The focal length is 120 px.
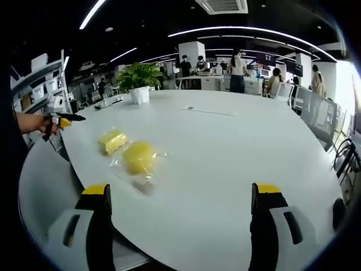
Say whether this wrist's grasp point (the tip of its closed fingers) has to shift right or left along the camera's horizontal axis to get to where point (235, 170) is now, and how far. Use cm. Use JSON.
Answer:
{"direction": "right", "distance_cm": 11.0}

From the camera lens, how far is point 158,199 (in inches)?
7.69

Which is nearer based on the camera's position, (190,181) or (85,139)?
(190,181)

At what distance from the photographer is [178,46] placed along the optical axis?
14.927ft

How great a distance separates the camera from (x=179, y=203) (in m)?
0.188

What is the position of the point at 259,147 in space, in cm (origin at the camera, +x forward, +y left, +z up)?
(29.4, -22.8, -3.9)

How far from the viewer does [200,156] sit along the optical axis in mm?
295

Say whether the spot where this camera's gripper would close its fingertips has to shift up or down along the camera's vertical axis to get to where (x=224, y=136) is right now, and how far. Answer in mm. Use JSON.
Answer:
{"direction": "up", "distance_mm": 47}

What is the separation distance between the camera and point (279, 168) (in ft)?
0.687

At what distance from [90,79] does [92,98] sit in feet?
3.232

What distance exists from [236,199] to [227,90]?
3.241m

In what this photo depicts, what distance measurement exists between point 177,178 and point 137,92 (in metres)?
0.755

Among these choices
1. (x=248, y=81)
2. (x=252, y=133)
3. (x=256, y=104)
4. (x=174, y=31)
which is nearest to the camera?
(x=252, y=133)

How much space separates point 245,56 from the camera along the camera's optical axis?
454.7cm

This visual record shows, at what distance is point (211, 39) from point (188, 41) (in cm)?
116.6

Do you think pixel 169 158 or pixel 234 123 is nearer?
pixel 169 158

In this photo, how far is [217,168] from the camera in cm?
25.3

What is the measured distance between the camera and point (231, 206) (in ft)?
0.542

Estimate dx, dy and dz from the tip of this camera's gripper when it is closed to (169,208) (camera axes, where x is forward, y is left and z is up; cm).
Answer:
(5.1, 3.2, -7.6)

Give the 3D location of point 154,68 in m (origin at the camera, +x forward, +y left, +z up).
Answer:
(0.808, 0.205, 0.503)

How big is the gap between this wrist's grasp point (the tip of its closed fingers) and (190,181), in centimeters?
11.1

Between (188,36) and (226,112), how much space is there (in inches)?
203.55

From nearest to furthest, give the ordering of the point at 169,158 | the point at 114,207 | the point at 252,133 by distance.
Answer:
the point at 114,207 < the point at 169,158 < the point at 252,133

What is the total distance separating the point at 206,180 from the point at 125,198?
16.9cm

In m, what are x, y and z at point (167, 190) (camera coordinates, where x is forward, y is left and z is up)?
(0.215, 0.028, -0.112)

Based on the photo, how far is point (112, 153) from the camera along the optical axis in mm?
330
